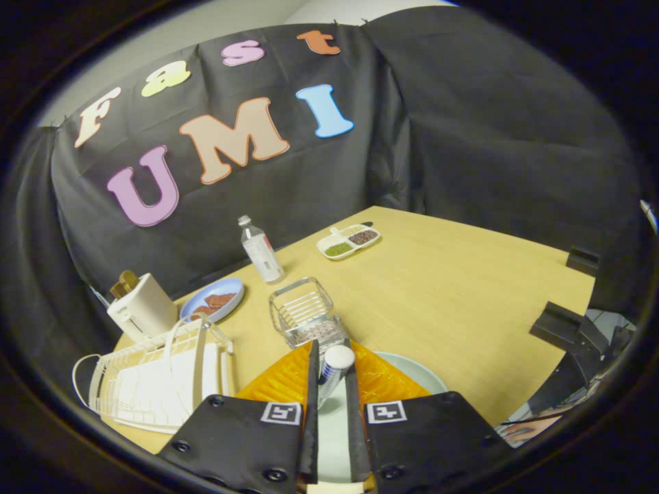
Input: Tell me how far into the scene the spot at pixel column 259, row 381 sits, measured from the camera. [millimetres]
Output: Close to 86mm.
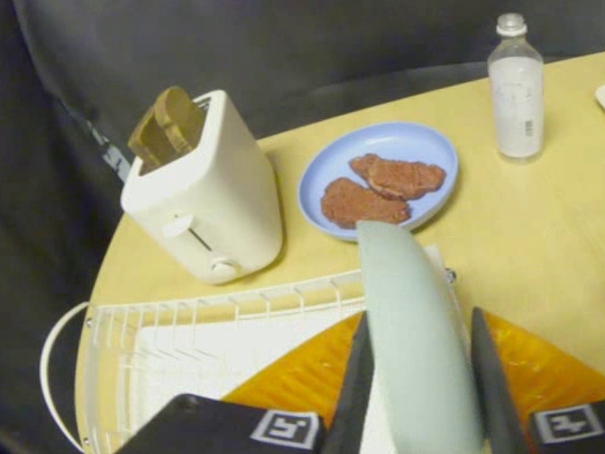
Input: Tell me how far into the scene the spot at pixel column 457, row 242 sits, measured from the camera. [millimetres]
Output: Close to 372mm.
